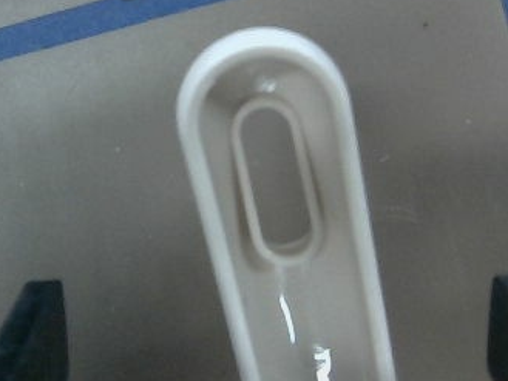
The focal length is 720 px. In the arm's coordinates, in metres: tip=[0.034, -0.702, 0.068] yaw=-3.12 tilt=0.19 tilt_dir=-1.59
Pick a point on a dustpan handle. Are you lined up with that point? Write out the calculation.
Dustpan handle: at (283, 207)
Going straight down, the gripper lands at: (265, 231)
Gap right in the image ≈ 0.005 m
Gap up in the image ≈ 0.008 m
Image right, in the arm's axes = (cos(yaw), sin(yaw)) = (cos(-3.12), sin(-3.12)) = (-1.000, -0.022)
Image up, in the arm's axes = (-sin(yaw), cos(yaw)) = (0.022, -1.000)
Move = gap right × image right + gap up × image up = 0.005 × (-1.000, -0.022) + 0.008 × (0.022, -1.000) = (-0.005, -0.008) m
Target = tip + move = (0.034, -0.702) + (-0.005, -0.008) = (0.029, -0.710) m
Length of the move = √((-0.005)² + (-0.008)²) = 0.009 m
Lined up (within 0.02 m)? 0.009 < 0.02, so yes
